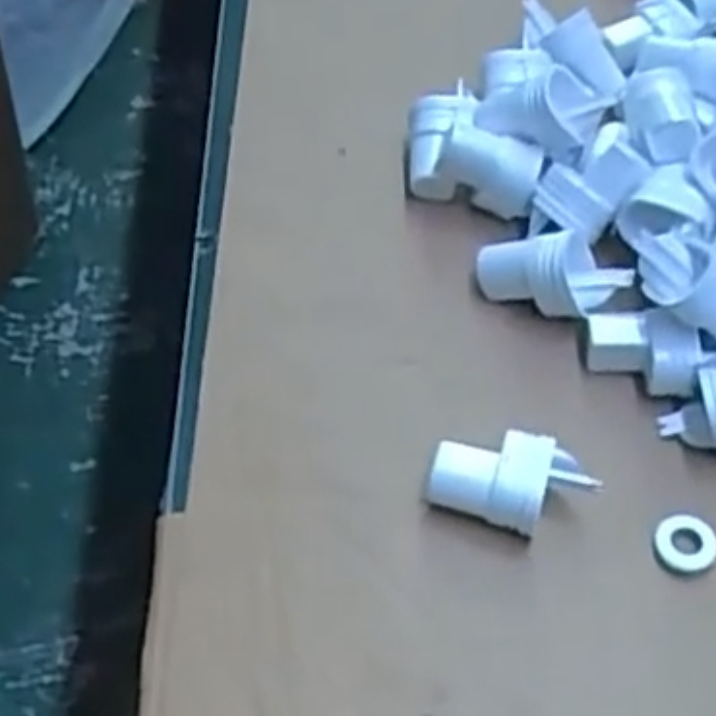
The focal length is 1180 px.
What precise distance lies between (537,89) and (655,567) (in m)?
0.209

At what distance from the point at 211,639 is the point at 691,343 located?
0.224 m

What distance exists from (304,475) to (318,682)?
0.081 meters

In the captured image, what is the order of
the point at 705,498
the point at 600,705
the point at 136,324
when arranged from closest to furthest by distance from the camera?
1. the point at 600,705
2. the point at 705,498
3. the point at 136,324

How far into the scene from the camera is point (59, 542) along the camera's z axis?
121.6 cm

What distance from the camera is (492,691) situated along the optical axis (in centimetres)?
41.9

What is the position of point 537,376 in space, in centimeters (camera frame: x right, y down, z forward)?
(7.5, 0.7, 49.4)

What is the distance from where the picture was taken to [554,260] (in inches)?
19.60

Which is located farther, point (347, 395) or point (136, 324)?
point (136, 324)

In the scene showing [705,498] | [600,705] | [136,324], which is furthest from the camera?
[136,324]

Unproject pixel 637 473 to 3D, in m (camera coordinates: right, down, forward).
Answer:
(0.111, 0.045, 0.472)

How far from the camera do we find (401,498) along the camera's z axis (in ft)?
1.501

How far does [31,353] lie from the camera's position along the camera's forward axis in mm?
1321

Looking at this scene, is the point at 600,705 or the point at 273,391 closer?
the point at 600,705

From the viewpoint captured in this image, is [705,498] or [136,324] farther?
[136,324]

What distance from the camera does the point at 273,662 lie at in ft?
1.388

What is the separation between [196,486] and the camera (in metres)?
0.462

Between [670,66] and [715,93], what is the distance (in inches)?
0.97

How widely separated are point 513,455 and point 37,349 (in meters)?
0.975

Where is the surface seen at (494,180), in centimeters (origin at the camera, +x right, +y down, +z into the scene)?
(6.1, -8.0, 52.7)

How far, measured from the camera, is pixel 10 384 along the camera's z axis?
4.260ft

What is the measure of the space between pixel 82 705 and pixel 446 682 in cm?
79.3

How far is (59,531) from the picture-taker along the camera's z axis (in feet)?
4.004
